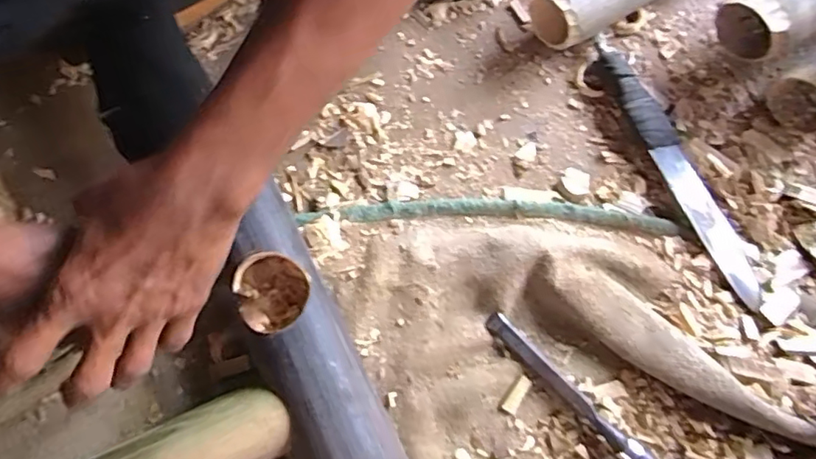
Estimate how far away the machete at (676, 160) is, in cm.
52.0
